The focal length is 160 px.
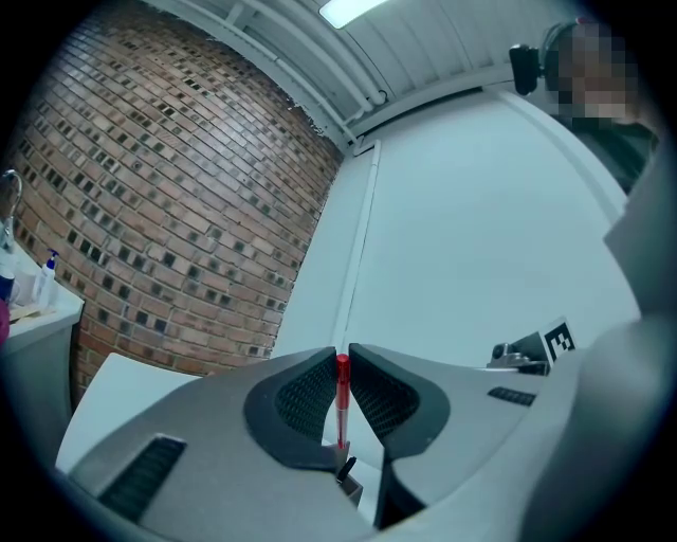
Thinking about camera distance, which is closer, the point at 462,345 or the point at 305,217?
the point at 462,345

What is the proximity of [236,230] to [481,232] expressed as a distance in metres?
0.942

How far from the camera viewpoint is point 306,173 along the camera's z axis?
97.4cm

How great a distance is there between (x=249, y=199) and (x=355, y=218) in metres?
0.544

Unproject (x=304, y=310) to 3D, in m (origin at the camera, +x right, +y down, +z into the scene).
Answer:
(-0.169, 0.185, 0.718)

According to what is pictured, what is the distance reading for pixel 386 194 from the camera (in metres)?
0.730

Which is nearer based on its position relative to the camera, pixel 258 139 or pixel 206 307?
pixel 206 307

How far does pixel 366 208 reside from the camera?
2.445 feet

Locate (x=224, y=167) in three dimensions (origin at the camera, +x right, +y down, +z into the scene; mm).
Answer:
(-550, -491, 582)

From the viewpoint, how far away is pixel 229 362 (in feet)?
1.859

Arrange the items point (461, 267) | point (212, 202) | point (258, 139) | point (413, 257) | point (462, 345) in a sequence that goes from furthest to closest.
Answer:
point (258, 139), point (212, 202), point (413, 257), point (461, 267), point (462, 345)

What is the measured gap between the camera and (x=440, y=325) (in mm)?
366

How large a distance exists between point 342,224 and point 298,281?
1.262 ft

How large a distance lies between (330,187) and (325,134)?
1.785 feet

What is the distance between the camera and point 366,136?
1.324 meters

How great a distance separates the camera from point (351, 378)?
98 millimetres

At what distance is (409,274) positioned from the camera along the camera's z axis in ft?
1.596

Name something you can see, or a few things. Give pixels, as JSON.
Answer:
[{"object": "thin red pen", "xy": [342, 398]}]
